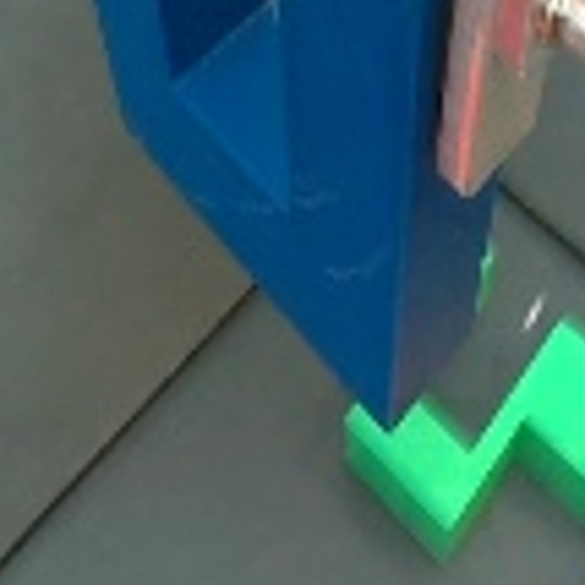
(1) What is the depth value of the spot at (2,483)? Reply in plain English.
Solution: Around 0.396m.
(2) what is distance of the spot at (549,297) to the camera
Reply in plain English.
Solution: About 0.446m.
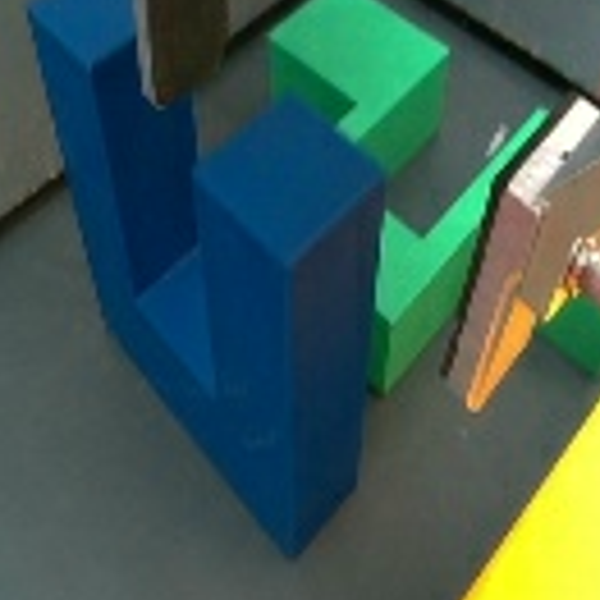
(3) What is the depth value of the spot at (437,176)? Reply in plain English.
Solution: Around 0.299m.
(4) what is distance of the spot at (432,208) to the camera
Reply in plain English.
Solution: About 0.290m.
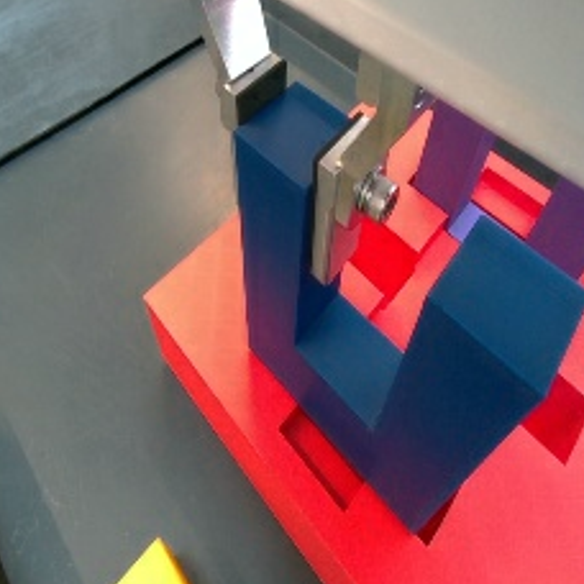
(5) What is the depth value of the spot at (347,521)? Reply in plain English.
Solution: Around 0.171m.
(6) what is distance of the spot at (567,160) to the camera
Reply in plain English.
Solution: About 0.063m.
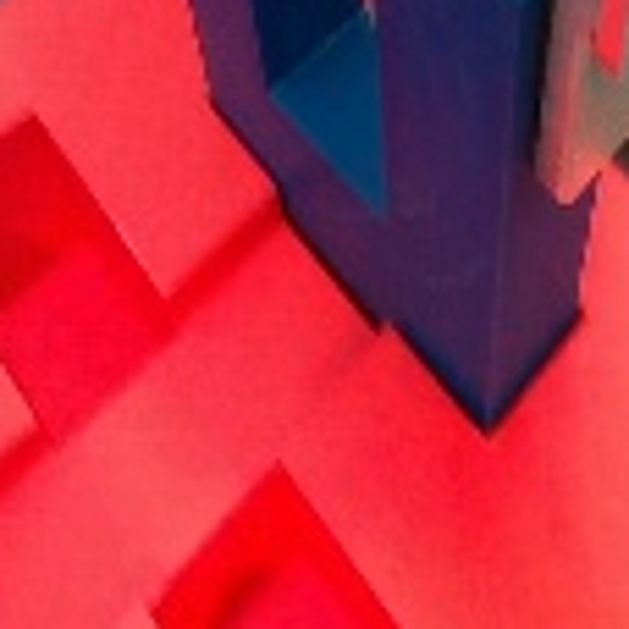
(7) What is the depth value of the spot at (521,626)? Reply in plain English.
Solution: Around 0.168m.
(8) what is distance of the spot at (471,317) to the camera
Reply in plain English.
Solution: About 0.172m.
